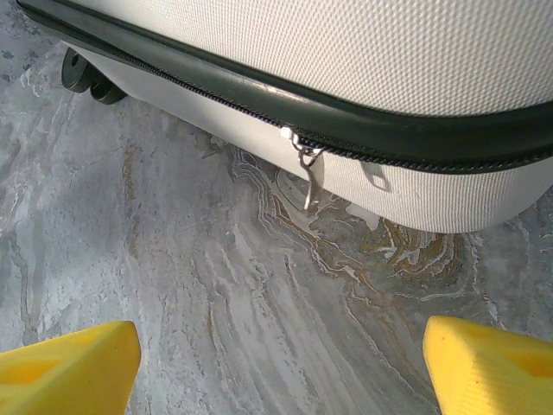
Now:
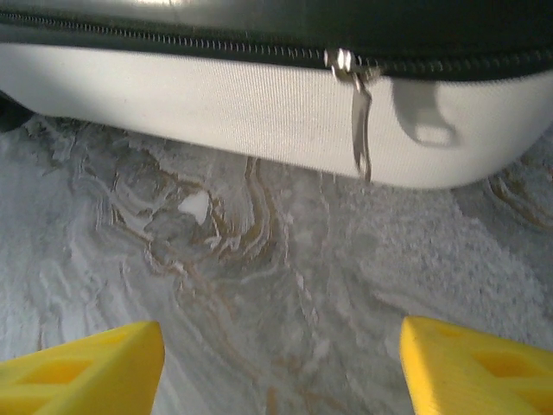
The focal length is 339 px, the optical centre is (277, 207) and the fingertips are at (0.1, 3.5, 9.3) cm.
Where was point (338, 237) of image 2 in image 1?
[541, 271]
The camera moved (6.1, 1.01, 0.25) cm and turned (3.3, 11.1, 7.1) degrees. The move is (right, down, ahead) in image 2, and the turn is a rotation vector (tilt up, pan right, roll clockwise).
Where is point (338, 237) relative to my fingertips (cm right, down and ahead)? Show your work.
In image 1: (541, 271)
Lens distortion: small
Without the rotation = (541, 271) rotated by (-3.3, -11.1, -7.1) degrees = (456, 257)
Shift in x = 456 - 338 = 118 px
Pixels from centre = 456 - 277 = 179 px
Depth = (focal length × move right - pixels from centre × move ahead) / shift = (339 × 6.1 - 179 × 0.25) / 118 = (2067.9 - 44.75) / 118 = 2023.15 / 118 = 17.1 cm
Right of the camera = (x - centre x) × depth / focal length = (338 - 277) × 17.1 / 339 = 3.1 cm
Down from the camera = (y - centre y) × depth / focal length = (237 - 207) × 17.1 / 339 = 1.5 cm
Offset = (right, down, depth) - fingertips = (3.1, 1.5, 17.1) - (0.1, 3.5, 9.3) = (3.0, -2.0, 7.8) cm
Would closing now pinch that exact spot? no
